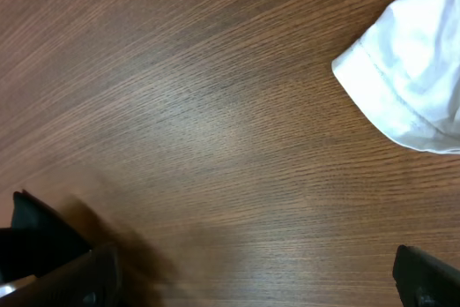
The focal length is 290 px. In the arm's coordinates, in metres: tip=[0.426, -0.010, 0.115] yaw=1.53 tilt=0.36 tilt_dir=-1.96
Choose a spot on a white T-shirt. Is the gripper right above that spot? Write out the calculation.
White T-shirt: pixel (441, 73)
Where the gripper would land: (322, 153)
Error right in the picture ≈ 0.065 m
Error up in the picture ≈ 0.057 m
Picture right, in the arm's axes = (cos(yaw), sin(yaw)) = (cos(1.53), sin(1.53)) = (0.041, 0.999)
Picture up, in the arm's axes = (-sin(yaw), cos(yaw)) = (-0.999, 0.041)
Move = error right · picture right + error up · picture up = 0.065 · (0.041, 0.999) + 0.057 · (-0.999, 0.041) = (-0.054, 0.067) m
New position = tip + move = (0.426, -0.010) + (-0.054, 0.067) = (0.372, 0.057) m
Distance to move = √((-0.054)² + 0.067²) = 0.086 m
Lined up (within 0.02 m)? 0.086 ≥ 0.02, so no
